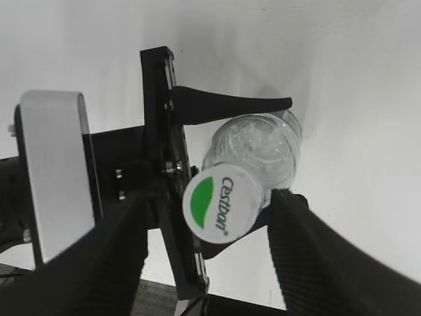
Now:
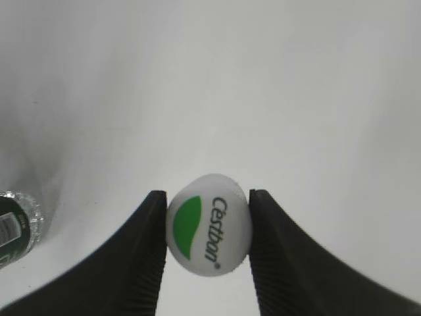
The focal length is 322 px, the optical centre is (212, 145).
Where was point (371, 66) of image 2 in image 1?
out of view
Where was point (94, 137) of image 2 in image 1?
[346, 37]
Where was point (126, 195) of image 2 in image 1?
[394, 90]
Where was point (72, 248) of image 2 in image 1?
[338, 156]
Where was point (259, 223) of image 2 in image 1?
on the gripper
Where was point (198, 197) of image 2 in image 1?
moved
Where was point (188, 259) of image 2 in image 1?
moved
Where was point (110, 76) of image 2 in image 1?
out of view
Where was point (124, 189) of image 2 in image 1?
[390, 84]
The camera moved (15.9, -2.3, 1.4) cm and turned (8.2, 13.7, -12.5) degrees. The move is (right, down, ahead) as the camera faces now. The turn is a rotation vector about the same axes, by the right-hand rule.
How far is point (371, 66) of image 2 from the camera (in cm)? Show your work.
Match in image 1: out of view, so can't triangulate
Depth ≈ 25.4 cm
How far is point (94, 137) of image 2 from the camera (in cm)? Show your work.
Match in image 1: (346, 37)
Lens distortion: small
Without the rotation = (346, 37) rotated by (-8.2, -13.7, 12.5) degrees = (273, 112)
Parallax in x = 273 - 94 = 179 px
Pixels from centre = 273 - 212 = 61 px
Depth = (focal length * move right - pixels from centre * move ahead) / parallax = (322 * 15.9 - 61 * 1.4) / 179 = (5119.8 - 85.4) / 179 = 5034.4 / 179 = 28.1 cm
